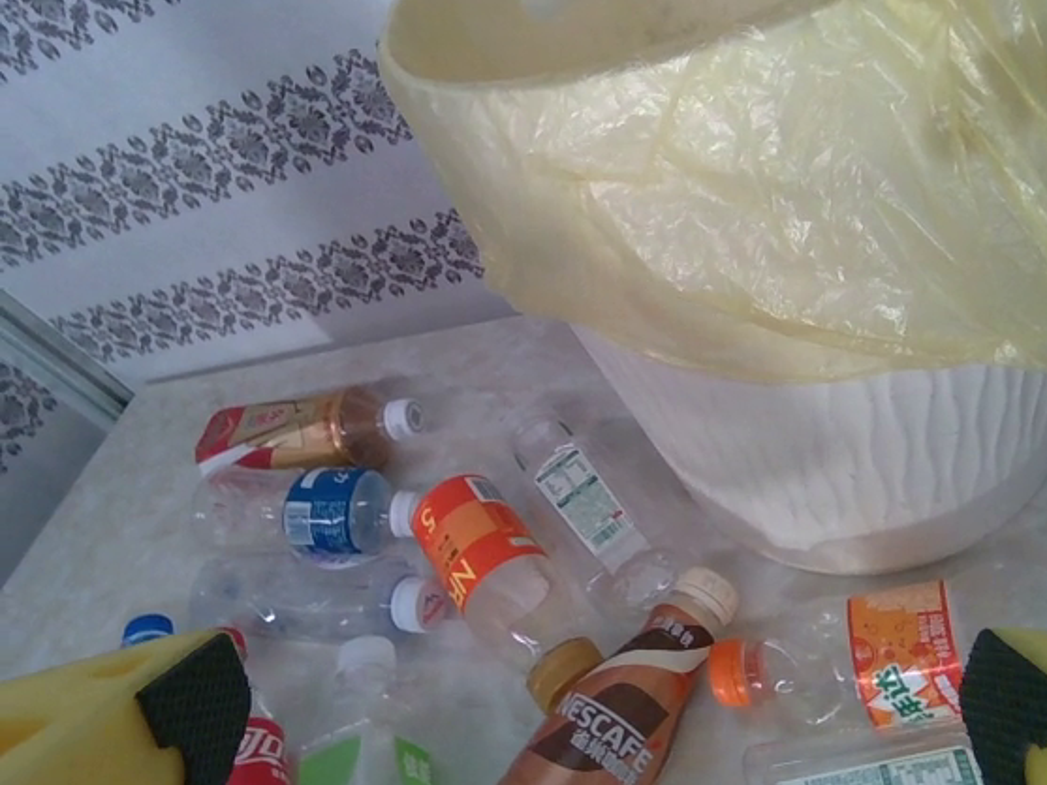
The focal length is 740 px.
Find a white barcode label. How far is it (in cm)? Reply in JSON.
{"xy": [297, 528], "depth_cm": 48.5}
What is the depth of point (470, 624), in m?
0.41
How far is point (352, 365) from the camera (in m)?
0.68
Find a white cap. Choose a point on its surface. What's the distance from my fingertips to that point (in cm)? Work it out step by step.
Where the fingertips would meet: at (606, 666), depth ≈ 9.3 cm
White cap: at (700, 584), depth ≈ 37.6 cm
Forward = object depth - fingertip depth = 37.6 - 9.3 = 28.3 cm
Right of the fingertips ≈ 4.9 cm
Down from the fingertips ≈ 6.5 cm
Straight-line distance = √(forward² + right² + down²) = √(28.3² + 4.9² + 6.5²) = 29.4 cm
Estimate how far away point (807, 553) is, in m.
0.37
